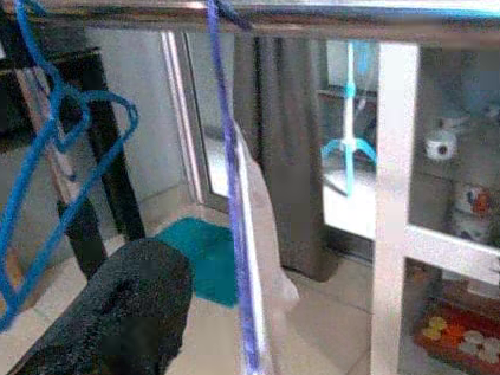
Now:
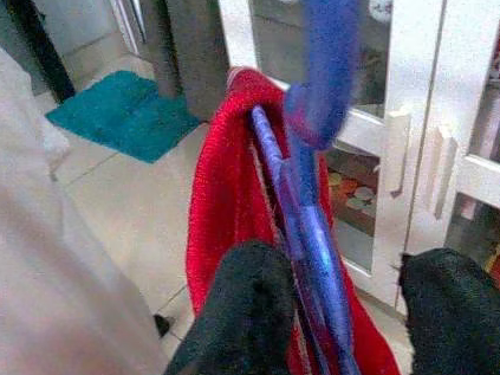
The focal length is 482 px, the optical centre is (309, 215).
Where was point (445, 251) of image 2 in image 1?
on the gripper
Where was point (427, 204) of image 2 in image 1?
out of view
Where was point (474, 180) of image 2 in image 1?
out of view
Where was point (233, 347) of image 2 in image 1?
on the gripper
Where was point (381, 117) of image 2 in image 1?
out of view
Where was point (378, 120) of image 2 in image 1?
out of view
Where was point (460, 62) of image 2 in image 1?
out of view
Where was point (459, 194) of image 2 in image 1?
out of view
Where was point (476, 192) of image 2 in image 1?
out of view
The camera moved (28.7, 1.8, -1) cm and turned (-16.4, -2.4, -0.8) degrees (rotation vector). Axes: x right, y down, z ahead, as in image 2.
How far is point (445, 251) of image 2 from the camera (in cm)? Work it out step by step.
In image 1: it moves with the camera, so can't triangulate
Depth ≈ 9.3 cm
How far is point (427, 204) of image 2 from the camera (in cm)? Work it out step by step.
In image 1: out of view, so can't triangulate
Depth ≈ 74.2 cm
